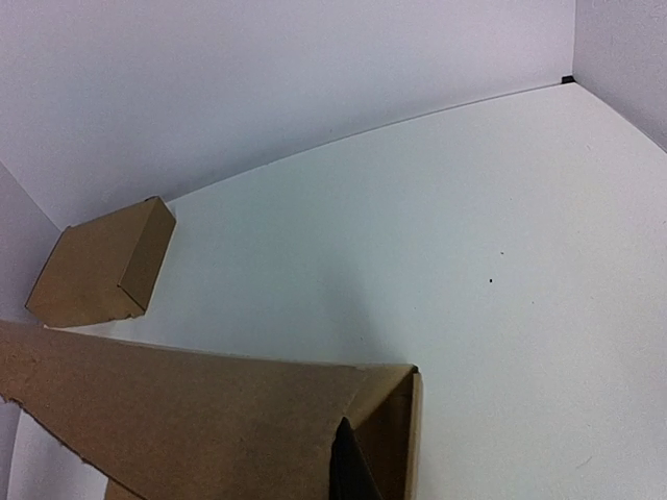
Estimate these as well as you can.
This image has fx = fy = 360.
Given the spot at pixel (449, 181) and the spot at pixel (608, 458), return the one farther from the camera. Answer: spot at pixel (449, 181)
Given the spot at pixel (597, 142) and the spot at pixel (245, 152), return the one farther from the camera. Answer: spot at pixel (245, 152)
So how far is the spot at pixel (556, 52) from the spot at pixel (597, 142), in mm? Leave out the unit. Answer: 256
How far from the spot at pixel (89, 245) is the spot at pixel (608, 458), in mm? Leave out the unit. Answer: 726
the depth at the spot at pixel (89, 245), in mm? Leave out the unit. Answer: 510
